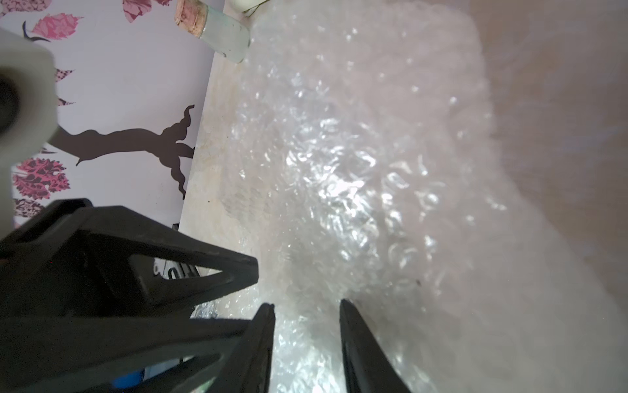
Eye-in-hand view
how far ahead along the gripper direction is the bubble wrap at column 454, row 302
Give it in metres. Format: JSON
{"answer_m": 0.037}
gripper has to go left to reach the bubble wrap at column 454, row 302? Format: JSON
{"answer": false}
